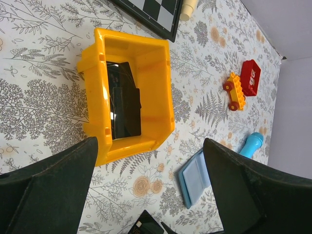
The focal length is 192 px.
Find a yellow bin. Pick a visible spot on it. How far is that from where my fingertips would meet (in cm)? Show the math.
Where the fingertips would meet: at (149, 141), depth ≈ 14.9 cm
Yellow bin: at (156, 121), depth ≈ 32.5 cm
Ahead = object depth - fingertip depth = 32.5 - 14.9 = 17.6 cm
Right of the fingertips ≈ 0.8 cm
Down from the fingertips ≈ -1.2 cm
Distance = sqrt(ahead^2 + right^2 + down^2) = sqrt(17.6^2 + 0.8^2 + (-1.2)^2) = 17.7 cm
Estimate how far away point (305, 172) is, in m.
0.724
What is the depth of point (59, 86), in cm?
26.9
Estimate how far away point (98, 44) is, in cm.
22.2
